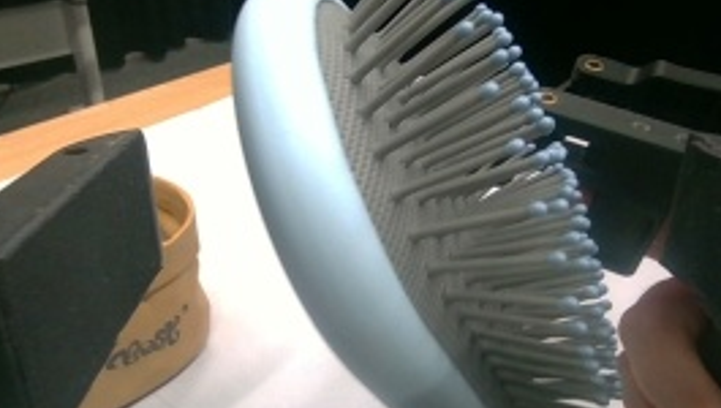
The surface at (684, 115) lies at roughly 14.6 cm from the camera.
The surface at (550, 12) is more remote from the camera than the surface at (175, 352) by 89.1 cm.
Taking depth into account, the surface at (175, 352) and the surface at (684, 115) are 21.9 cm apart.
The surface at (700, 175) has a depth from the camera of 8.8 cm.
The surface at (53, 278) appears at a camera distance of 7.7 cm.
For the surface at (213, 341) versus the surface at (417, 395), closer to the camera is the surface at (417, 395).
